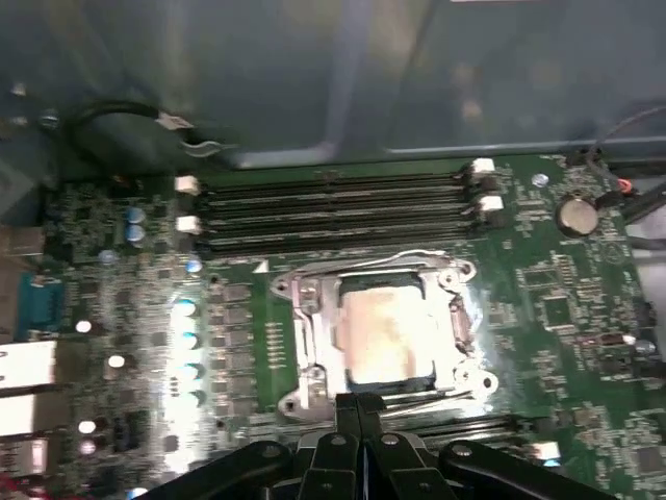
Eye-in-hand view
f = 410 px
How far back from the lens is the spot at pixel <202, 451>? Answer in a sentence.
Looking through the camera, the spot at pixel <202, 451> is about 0.181 meters away.
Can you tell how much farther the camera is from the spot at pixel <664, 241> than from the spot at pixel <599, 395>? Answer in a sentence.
The depth offset of the spot at pixel <664, 241> relative to the spot at pixel <599, 395> is 0.040 meters.
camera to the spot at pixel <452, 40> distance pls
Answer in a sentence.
From where the picture was taken, the spot at pixel <452, 40> is about 0.143 meters away.
